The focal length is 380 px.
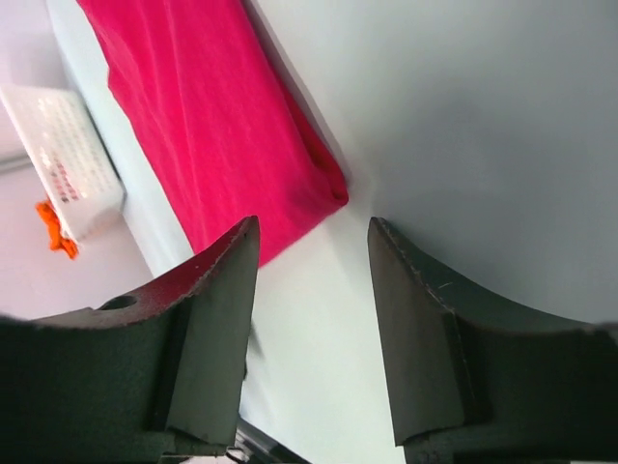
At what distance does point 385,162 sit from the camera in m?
0.121

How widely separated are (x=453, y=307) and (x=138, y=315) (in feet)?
0.187

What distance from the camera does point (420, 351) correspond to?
0.276 feet

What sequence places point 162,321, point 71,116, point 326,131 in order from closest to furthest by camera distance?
point 162,321, point 326,131, point 71,116

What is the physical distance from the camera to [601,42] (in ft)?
0.222

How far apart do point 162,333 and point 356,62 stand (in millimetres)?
93

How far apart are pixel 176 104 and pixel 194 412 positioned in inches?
7.81

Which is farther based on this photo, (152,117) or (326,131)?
(152,117)

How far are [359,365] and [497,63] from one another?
0.150 meters

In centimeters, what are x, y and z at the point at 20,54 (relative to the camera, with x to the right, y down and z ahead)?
(-44.2, -27.1, 56.4)

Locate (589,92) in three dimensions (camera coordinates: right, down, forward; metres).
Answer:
(0.053, -0.027, 0.071)

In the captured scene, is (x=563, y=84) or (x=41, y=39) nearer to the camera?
(x=563, y=84)

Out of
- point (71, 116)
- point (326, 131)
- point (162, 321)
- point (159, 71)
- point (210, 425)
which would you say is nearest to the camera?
point (162, 321)

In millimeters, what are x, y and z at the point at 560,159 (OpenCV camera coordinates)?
(52, -16, 79)

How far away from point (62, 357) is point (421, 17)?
0.100 metres

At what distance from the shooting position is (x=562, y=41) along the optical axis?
72mm

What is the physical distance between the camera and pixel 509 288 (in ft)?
0.331

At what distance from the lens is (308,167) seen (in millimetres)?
149

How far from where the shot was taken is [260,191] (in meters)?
0.186

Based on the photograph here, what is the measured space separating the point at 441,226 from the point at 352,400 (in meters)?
0.135

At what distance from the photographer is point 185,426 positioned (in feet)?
0.260

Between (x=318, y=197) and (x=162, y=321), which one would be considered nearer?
(x=162, y=321)

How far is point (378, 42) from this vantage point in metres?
0.104
